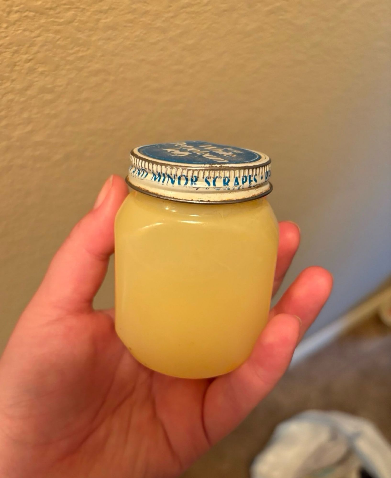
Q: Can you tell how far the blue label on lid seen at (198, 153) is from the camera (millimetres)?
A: Around 190 mm.
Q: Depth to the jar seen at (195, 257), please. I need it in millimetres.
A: Around 184 mm.
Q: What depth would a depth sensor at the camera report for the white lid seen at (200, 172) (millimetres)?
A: Around 176 mm.
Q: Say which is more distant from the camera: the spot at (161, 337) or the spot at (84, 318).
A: The spot at (84, 318).
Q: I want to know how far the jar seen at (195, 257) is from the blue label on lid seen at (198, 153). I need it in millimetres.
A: Around 37 mm.
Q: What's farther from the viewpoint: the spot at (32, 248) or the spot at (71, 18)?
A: The spot at (32, 248).
